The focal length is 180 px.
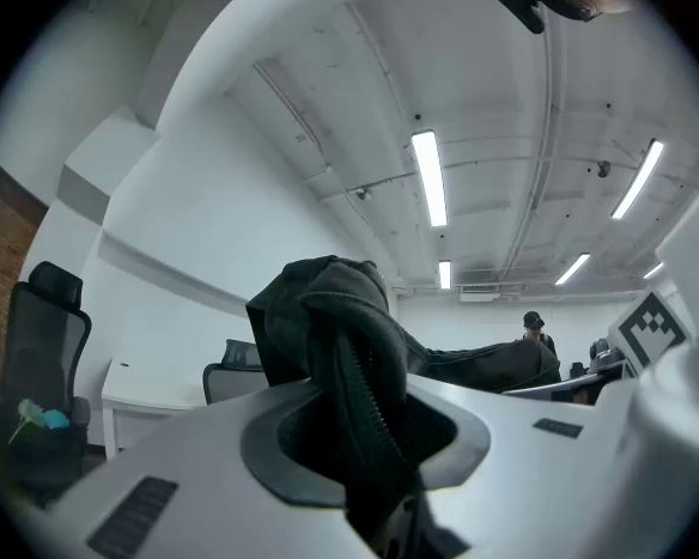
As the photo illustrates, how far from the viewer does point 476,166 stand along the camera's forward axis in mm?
1736

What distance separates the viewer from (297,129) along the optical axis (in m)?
1.462

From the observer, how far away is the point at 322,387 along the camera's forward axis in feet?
0.267

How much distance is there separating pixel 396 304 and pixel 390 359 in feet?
16.045

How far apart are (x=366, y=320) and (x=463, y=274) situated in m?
4.642

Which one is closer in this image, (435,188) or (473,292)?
(435,188)

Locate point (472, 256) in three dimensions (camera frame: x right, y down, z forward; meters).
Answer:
(2.492, -0.484, 3.224)

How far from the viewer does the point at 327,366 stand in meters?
0.084

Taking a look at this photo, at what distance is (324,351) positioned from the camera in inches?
3.42

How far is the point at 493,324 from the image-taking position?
3654 millimetres

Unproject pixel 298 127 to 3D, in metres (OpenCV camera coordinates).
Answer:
(-0.505, -1.481, 1.441)

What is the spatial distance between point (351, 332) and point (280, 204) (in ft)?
6.407

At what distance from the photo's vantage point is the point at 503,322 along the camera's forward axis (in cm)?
356.8

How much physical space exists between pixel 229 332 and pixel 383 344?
168.3 cm

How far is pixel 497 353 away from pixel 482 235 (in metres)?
3.395

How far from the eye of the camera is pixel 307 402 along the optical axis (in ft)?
0.228

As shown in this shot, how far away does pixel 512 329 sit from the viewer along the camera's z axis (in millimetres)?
3405

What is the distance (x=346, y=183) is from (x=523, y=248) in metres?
3.390

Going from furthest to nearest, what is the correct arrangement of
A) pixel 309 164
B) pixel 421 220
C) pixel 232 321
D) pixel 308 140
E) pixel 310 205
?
pixel 421 220 → pixel 310 205 → pixel 309 164 → pixel 308 140 → pixel 232 321

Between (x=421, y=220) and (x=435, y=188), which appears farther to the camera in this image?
(x=421, y=220)

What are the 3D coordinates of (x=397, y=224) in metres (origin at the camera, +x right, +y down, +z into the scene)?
(0.776, -0.896, 2.791)

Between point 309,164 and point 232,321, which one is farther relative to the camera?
point 309,164

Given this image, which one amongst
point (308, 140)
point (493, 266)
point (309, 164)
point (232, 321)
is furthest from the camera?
point (493, 266)
